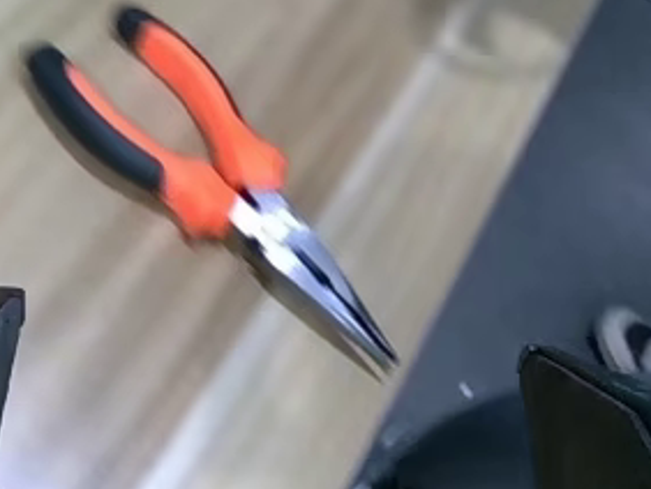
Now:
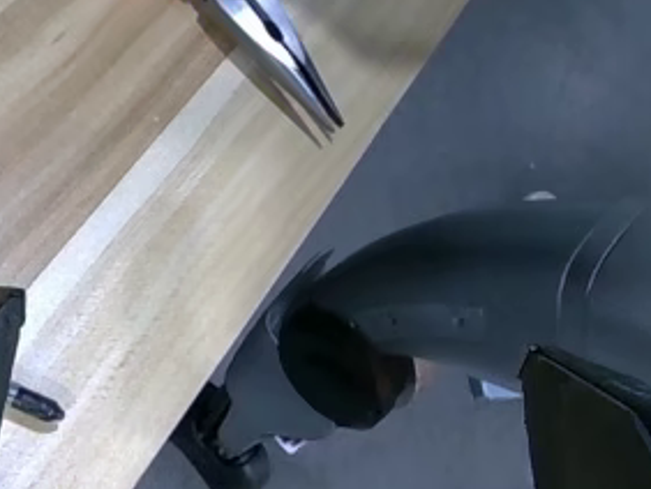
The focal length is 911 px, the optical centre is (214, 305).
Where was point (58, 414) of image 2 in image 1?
out of view
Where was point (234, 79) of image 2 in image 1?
[274, 325]
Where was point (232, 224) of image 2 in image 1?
[285, 472]
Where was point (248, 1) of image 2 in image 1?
[279, 250]
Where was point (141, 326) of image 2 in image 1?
out of view
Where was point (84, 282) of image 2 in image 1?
out of view
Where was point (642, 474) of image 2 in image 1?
on the gripper
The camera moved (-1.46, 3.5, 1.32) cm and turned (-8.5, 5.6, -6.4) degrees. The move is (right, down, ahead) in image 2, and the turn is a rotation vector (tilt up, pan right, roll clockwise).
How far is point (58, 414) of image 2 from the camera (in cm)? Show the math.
Same point in image 1: out of view, so can't triangulate
Depth ≈ 23.7 cm
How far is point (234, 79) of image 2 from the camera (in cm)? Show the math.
Same point in image 1: (274, 325)
Lens distortion: small
Without the rotation = (274, 325) rotated by (8.5, -5.6, 6.4) degrees = (190, 191)
Parallax in y = 191 - 79 = 112 px
Pixels from centre = 191 - 305 = -114 px
Depth = (focal length × move down - pixels from centre × move ahead) / parallax = (911 × 3.5 - (-114) × 1.32) / 112 = (3188.5 - (-150.48)) / 112 = 3338.98 / 112 = 29.8 cm
